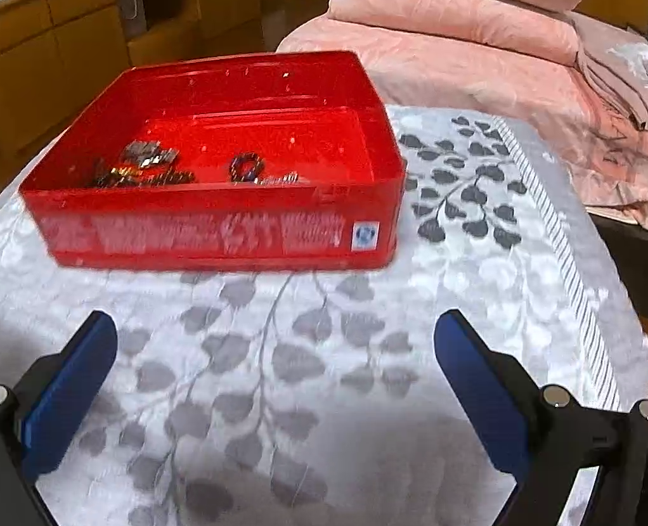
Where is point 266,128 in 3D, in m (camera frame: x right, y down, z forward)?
(-0.056, -0.135, 0.371)

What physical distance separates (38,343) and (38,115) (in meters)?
1.547

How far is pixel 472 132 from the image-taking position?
367mm

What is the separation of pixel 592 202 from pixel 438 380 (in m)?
0.693

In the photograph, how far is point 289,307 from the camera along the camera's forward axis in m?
0.229

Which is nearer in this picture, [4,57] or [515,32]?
[515,32]

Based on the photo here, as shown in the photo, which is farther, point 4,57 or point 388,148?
point 4,57

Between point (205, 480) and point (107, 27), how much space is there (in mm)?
1878

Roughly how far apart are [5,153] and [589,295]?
1.796 meters

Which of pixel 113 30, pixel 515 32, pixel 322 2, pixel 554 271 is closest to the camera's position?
pixel 554 271

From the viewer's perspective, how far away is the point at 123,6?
4.551 ft

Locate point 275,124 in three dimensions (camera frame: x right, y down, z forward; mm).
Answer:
(-48, -140, 376)

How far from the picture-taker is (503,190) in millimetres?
303

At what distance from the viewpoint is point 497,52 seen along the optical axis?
72.4 centimetres

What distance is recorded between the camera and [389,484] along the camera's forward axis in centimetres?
15.9

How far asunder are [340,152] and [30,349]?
11.60 inches

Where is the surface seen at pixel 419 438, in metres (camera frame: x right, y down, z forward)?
(0.048, 0.087, 0.174)

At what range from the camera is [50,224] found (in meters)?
0.207

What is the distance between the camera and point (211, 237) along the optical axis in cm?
21.9

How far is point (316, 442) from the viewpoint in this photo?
0.174 metres

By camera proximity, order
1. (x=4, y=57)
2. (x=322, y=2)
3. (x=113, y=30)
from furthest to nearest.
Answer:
(x=322, y=2) > (x=113, y=30) > (x=4, y=57)

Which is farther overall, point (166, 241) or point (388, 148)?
point (388, 148)

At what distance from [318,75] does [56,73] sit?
1489 millimetres
